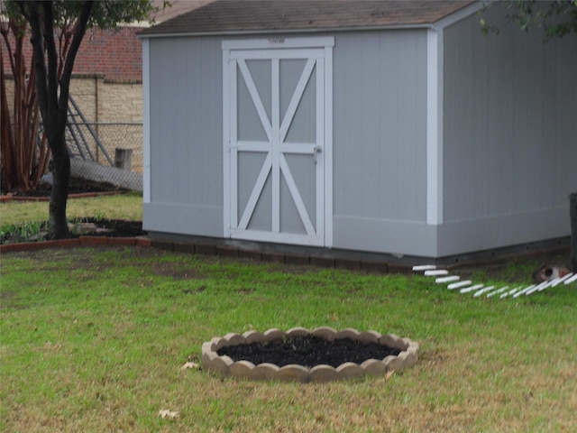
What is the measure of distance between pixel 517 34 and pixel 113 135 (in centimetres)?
1601

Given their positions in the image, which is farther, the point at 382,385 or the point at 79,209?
the point at 79,209

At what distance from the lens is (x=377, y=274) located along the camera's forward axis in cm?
1073

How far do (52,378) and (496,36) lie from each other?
6480mm

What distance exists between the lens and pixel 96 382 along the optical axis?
6.56 m

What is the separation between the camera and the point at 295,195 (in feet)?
37.8

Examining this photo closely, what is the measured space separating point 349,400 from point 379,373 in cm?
55

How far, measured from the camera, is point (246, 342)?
286 inches

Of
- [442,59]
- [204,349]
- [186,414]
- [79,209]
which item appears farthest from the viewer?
[79,209]

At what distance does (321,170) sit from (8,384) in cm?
541

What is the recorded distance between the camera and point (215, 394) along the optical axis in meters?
6.24

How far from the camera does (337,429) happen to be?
5621 mm

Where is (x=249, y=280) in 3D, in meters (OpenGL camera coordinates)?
(-0.38, -0.62, -10.35)

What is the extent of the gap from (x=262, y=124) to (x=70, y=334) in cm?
444

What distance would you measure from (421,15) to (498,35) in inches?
42.5

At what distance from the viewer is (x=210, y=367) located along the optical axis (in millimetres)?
6777

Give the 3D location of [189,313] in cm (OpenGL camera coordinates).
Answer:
(-79, -78, -862)

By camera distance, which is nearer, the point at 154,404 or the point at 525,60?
the point at 154,404

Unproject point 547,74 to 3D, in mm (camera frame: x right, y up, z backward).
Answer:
(2866, 1570, -11891)

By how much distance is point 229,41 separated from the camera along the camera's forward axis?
39.1 ft

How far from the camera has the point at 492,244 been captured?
11.3 metres

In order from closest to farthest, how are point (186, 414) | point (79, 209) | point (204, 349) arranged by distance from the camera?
point (186, 414), point (204, 349), point (79, 209)

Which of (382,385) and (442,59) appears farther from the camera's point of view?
(442,59)
